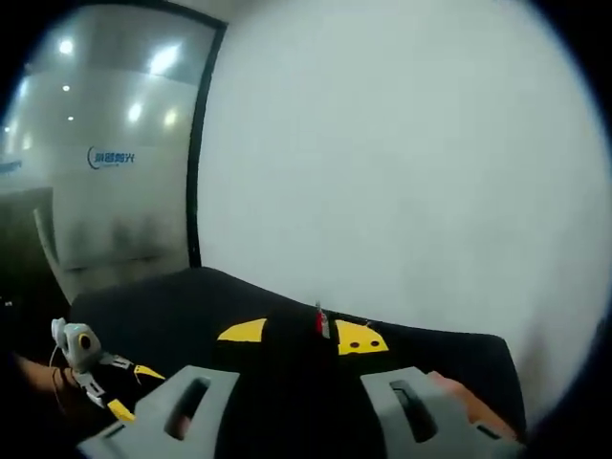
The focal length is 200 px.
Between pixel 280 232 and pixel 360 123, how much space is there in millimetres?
390

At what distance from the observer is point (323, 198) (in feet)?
1.746

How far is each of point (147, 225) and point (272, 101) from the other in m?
0.730

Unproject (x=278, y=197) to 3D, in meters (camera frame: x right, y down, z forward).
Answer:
(-0.076, -0.096, 0.613)

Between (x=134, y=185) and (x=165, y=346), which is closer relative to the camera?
(x=165, y=346)

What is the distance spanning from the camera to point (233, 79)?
699mm

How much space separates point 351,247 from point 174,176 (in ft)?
2.776

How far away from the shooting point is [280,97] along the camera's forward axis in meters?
0.572

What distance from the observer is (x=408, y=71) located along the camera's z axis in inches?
13.88

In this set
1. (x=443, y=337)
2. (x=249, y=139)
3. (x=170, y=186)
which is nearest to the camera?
(x=443, y=337)

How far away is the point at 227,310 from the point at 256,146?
532 mm

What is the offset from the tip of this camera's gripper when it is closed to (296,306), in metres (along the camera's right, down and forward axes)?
(-0.032, 0.175, 0.444)

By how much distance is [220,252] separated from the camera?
81.8 cm

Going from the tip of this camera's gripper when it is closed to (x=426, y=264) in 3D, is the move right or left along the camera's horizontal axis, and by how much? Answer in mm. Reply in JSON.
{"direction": "right", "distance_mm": 272}

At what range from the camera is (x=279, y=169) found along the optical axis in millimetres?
600

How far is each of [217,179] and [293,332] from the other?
0.662 metres

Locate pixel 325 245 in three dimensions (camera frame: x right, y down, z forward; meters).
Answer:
(0.059, 0.044, 0.544)

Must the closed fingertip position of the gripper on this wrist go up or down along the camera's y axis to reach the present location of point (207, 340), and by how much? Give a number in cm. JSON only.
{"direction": "down", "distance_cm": 19.6}

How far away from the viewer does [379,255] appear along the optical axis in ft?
1.536

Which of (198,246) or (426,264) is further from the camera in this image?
(198,246)

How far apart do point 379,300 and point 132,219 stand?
97.3 centimetres

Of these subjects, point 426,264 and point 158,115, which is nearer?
point 426,264

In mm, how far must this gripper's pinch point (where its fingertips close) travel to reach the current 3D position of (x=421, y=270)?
390

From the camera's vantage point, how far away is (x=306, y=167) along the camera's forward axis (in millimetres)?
550

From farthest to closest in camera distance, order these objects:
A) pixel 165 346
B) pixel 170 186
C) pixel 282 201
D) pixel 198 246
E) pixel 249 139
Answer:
1. pixel 198 246
2. pixel 170 186
3. pixel 249 139
4. pixel 282 201
5. pixel 165 346

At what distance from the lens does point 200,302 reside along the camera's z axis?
0.539 m

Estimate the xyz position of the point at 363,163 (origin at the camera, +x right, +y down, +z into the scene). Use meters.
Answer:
(0.146, -0.158, 0.463)
